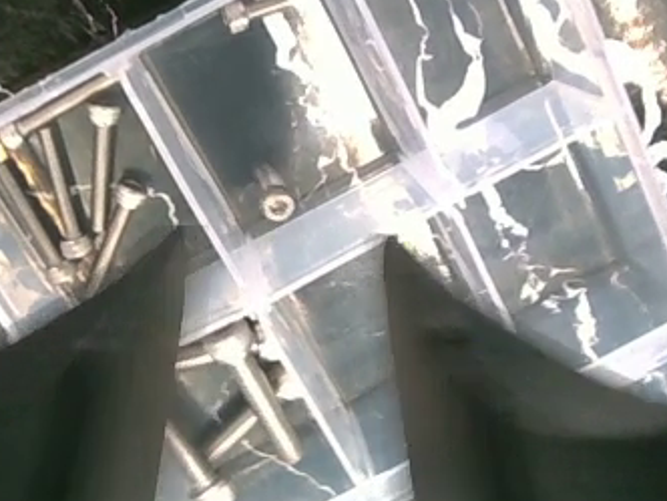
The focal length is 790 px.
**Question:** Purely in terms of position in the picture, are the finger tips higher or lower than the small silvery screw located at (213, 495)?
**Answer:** In the picture, the finger tips appear higher than the small silvery screw located at (213, 495).

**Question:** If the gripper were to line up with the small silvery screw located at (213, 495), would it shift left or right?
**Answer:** That's left.

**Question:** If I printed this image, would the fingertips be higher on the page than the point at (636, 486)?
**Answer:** Yes.

